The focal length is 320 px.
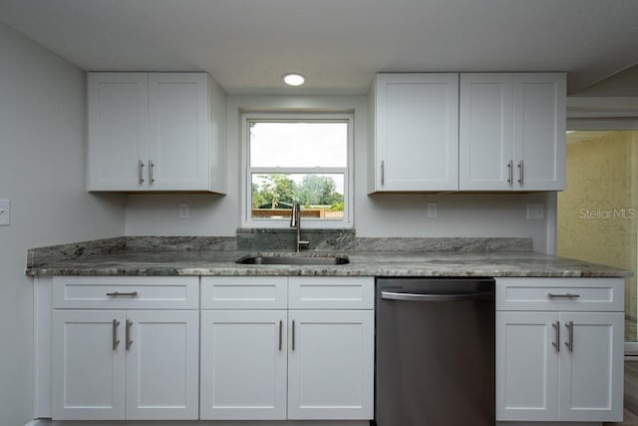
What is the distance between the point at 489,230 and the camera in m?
2.52

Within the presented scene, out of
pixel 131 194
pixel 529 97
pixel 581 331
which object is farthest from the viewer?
pixel 131 194

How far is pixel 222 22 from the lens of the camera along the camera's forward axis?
1.57 meters

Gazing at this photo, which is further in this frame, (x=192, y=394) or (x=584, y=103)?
(x=584, y=103)

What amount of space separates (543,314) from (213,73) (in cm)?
246

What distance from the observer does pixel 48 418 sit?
69.4 inches

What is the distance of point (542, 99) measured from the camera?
213 centimetres

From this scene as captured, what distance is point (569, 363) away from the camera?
5.63 ft

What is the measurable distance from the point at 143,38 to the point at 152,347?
1.66 metres

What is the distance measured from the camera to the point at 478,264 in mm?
1869

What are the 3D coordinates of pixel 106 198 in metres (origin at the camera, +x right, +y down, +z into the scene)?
(-1.55, -0.11, 2.34)

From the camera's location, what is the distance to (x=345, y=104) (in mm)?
2543

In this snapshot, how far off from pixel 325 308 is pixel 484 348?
2.83 feet

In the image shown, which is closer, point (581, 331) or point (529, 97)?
point (581, 331)

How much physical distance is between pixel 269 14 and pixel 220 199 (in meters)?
1.44

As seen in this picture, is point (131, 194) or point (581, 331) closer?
point (581, 331)

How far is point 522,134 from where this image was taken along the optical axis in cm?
213

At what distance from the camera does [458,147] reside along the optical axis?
7.06ft

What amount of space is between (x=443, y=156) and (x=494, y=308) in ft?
3.28

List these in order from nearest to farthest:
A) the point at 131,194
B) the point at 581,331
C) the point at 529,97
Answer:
the point at 581,331 < the point at 529,97 < the point at 131,194

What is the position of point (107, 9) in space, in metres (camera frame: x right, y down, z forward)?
(-0.98, -0.94, 1.49)

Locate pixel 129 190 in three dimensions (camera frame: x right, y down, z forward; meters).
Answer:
(-1.28, -0.15, 2.17)

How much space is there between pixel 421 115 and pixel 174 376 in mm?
2156
